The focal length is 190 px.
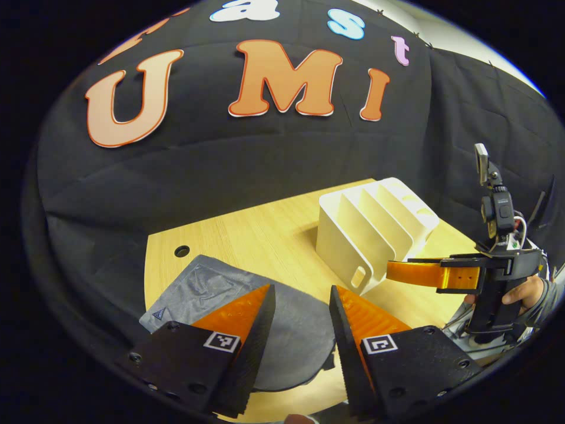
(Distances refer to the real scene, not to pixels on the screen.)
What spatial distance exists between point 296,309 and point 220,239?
0.358 metres

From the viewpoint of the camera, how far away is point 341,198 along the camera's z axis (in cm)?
51.1

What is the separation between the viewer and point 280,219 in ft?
2.258

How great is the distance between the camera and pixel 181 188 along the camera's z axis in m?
0.567

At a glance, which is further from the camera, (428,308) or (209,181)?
(209,181)

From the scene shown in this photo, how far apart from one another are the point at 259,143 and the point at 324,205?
1.053 ft

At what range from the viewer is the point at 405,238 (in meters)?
0.432

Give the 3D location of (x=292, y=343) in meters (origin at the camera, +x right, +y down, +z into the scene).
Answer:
(0.012, 0.307, 0.299)

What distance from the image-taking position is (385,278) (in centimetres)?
44.8

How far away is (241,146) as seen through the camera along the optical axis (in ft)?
1.869

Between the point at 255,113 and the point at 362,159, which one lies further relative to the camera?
the point at 362,159

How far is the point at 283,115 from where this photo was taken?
553 millimetres

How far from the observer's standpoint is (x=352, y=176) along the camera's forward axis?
3.024 feet

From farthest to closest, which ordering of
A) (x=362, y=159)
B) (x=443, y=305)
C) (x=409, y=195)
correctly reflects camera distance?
(x=362, y=159) → (x=409, y=195) → (x=443, y=305)

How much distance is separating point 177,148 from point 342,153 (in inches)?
26.13

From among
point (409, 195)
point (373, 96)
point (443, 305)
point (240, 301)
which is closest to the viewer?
point (240, 301)

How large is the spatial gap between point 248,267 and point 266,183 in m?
0.372

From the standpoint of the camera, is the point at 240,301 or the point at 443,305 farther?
the point at 443,305

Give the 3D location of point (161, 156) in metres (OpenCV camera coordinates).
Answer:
(-0.368, -0.189, 0.460)

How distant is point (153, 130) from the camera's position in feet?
1.287

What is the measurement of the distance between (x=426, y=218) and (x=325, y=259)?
1.146 feet

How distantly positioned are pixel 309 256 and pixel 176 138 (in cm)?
56.0

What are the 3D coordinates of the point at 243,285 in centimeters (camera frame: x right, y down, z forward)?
(-10.0, 20.5, 42.7)
